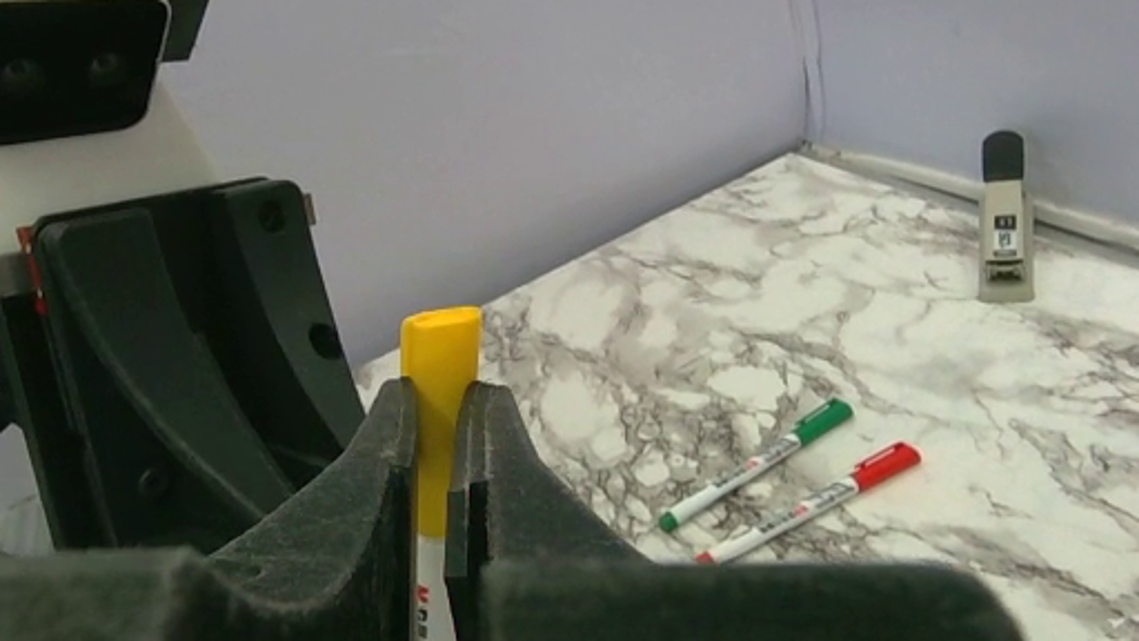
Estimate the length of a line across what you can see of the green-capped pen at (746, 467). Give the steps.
Physical span ≈ 14.0 cm
Edge pixels: (659, 524), (847, 404)
Apparent span = √((847 − 659)² + (524 − 404)²) = 223 px
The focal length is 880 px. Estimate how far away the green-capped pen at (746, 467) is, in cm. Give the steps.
Distance = focal length × physical span ÷ apparent span = 880 × 14.0 ÷ 223 = 55.2 cm
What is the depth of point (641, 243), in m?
0.81
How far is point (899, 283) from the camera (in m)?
0.64
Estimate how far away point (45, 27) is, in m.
0.17
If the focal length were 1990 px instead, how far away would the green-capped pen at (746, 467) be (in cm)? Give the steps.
Distance = focal length × physical span ÷ apparent span = 1990 × 14.0 ÷ 223 = 124.9 cm
